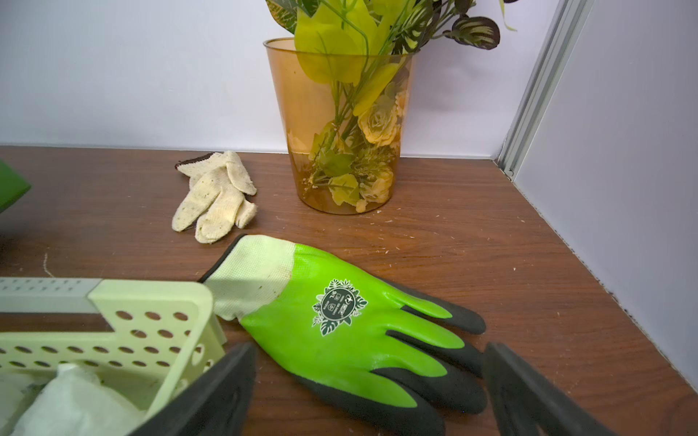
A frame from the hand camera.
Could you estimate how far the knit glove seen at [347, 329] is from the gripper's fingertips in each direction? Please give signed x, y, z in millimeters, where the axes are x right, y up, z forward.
(-8, -27, 88)
